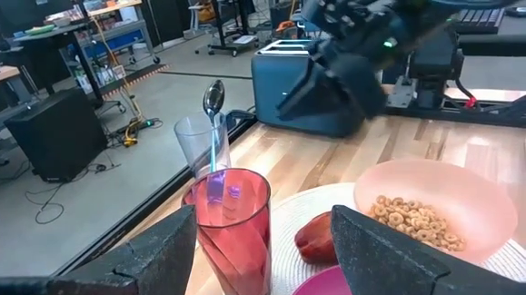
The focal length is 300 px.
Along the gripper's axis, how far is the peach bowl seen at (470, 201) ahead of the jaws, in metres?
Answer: 0.255 metres ahead.
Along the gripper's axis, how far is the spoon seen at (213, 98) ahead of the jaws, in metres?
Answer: 0.412 metres ahead.
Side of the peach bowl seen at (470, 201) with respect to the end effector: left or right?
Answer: I'd say right.
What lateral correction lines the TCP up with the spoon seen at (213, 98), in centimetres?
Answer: About 5.2 centimetres to the left, I think.
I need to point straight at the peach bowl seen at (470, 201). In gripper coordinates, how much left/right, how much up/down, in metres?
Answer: You'd move 0.300 metres to the right and 0.121 metres down.
